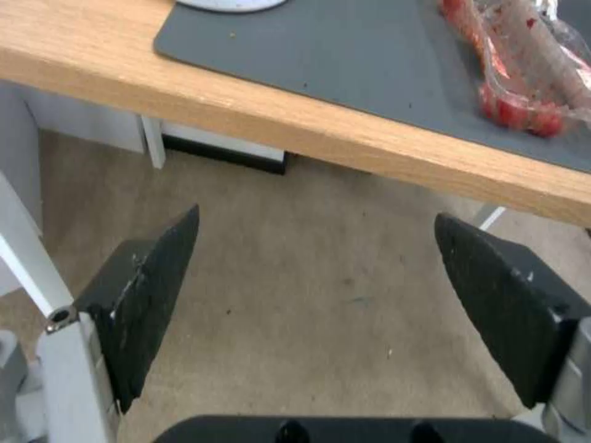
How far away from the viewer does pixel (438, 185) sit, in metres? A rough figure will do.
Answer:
Estimated at 0.25 metres.
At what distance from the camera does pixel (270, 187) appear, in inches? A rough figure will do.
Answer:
Somewhere near 47 inches.
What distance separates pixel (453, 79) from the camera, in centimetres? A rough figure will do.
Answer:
Estimated at 30 centimetres.
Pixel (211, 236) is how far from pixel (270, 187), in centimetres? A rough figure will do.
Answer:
Close to 28 centimetres.
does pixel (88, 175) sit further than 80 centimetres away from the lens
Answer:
Yes.
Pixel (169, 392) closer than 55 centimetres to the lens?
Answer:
No.
